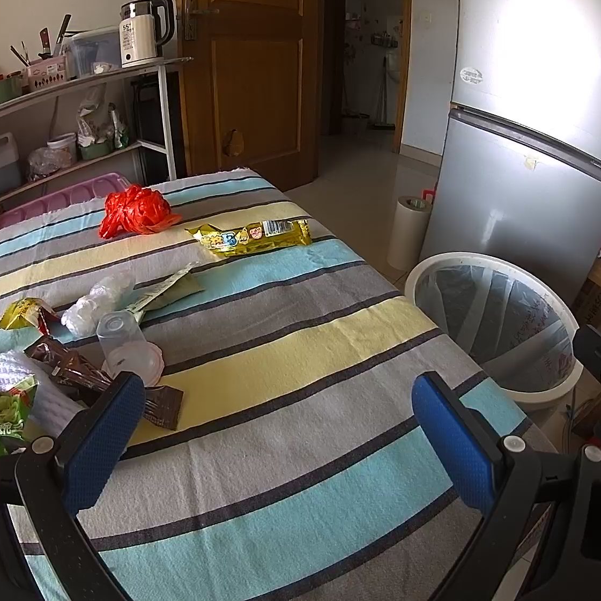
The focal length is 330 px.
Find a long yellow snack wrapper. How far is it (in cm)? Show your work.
Location: (258, 236)
Edge pixels: (199, 241), (310, 234)
Apparent span = sqrt((310 - 199)^2 + (241 - 234)^2) = 111 px
Actual span ≈ 10.7 cm
Depth = focal length * actual span / apparent span = 330 * 10.7 / 111 = 31.8 cm
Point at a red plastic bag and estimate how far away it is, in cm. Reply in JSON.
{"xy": [139, 210], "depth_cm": 31.0}
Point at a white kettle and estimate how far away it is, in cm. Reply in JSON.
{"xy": [142, 38], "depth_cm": 74.5}
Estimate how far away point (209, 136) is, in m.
1.240
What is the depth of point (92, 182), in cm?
104.0
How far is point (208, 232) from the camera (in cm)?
30.0
